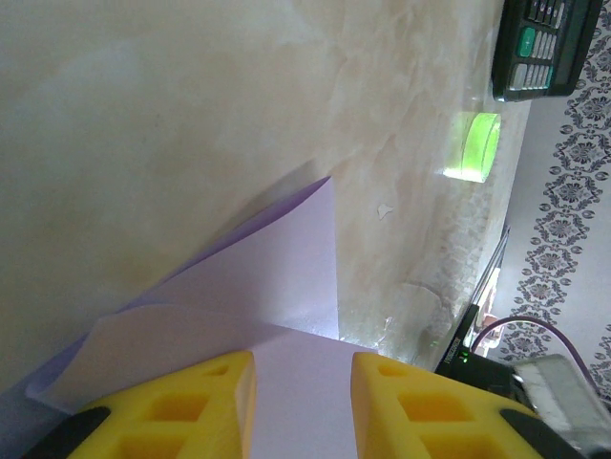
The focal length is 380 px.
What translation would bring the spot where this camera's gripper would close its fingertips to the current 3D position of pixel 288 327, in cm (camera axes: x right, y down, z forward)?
(-0.4, -0.5, 2.1)

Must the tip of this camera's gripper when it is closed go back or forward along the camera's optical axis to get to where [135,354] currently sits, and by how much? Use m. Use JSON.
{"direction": "back", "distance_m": 0.023}

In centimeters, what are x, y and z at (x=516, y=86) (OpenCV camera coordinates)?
(15.0, -10.1, 25.7)

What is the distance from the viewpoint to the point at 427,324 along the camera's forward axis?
0.929 ft

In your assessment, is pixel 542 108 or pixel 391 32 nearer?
pixel 391 32

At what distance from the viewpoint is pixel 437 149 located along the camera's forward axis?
196mm

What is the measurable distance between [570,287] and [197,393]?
0.71 meters

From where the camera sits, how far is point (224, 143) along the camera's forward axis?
0.251 ft

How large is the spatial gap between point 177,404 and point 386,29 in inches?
4.74

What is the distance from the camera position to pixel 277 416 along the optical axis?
107mm

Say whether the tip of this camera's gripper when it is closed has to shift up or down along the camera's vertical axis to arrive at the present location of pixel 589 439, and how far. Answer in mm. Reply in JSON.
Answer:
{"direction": "down", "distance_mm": 47}

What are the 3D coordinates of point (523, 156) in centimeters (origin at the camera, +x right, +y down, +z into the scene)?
(33.9, -11.5, 56.3)

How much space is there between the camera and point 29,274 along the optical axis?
0.174ft

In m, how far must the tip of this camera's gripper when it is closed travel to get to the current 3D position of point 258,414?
0.02

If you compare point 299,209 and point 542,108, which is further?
point 542,108

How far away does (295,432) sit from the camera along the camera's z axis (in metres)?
0.12

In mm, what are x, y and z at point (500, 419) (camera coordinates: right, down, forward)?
(33, 30, 61)

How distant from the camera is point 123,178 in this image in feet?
0.20

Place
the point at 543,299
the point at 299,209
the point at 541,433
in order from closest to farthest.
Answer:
the point at 541,433 → the point at 299,209 → the point at 543,299

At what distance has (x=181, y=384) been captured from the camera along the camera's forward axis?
73mm

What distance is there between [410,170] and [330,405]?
0.341 ft

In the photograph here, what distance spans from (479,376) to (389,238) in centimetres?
29.2

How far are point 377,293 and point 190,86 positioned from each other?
133 millimetres

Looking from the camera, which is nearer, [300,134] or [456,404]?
[456,404]

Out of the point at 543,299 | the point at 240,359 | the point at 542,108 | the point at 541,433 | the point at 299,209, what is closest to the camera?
the point at 541,433

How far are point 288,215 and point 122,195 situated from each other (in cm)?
4.7

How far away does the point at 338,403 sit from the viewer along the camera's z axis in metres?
0.14
